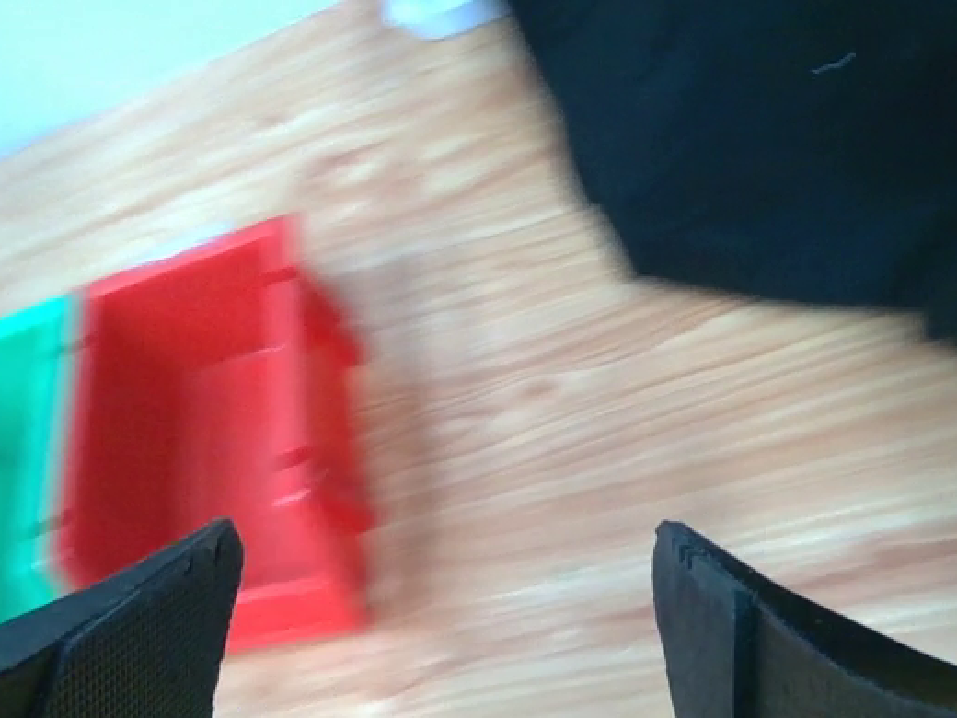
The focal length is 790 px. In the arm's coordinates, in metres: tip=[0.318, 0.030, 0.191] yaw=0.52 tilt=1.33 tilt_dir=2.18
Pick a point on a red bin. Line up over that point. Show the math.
Red bin: pixel (214, 431)
Spot straight below the gripper: (626, 680)
Gap right in the image ≈ -0.206 m
Gap up in the image ≈ 0.134 m
Image right, in the arm's axes = (cos(yaw), sin(yaw)) = (cos(0.52), sin(0.52)) = (0.868, 0.497)
Image up, in the arm's axes = (-sin(yaw), cos(yaw)) = (-0.497, 0.868)
Move = gap right · image right + gap up · image up = -0.206 · (0.868, 0.497) + 0.134 · (-0.497, 0.868) = (-0.245, 0.014) m
Target = tip + move = (0.318, 0.030) + (-0.245, 0.014) = (0.073, 0.044) m
Length of the move = √((-0.245)² + 0.014²) = 0.245 m
Lined up before moving (within 0.02 m)? 0.245 ≥ 0.02, so no
